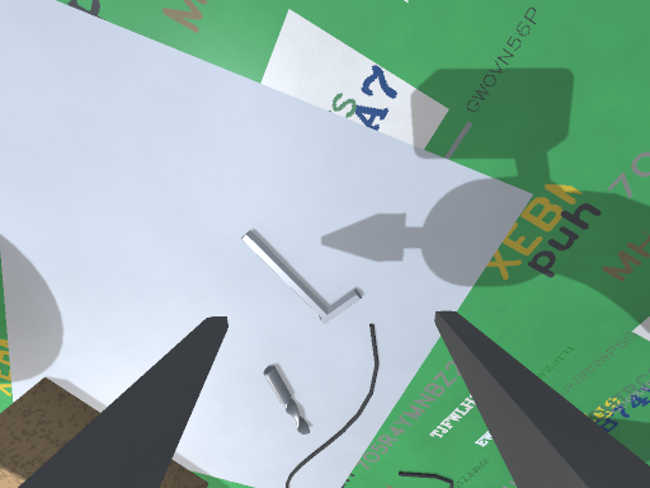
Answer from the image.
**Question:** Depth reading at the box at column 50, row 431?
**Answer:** 21.2 cm

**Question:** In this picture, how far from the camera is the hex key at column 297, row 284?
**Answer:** 18.0 cm

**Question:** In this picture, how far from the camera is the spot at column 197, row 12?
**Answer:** 13.5 cm

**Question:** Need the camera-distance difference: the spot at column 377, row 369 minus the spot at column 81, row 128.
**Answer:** 5.2 cm

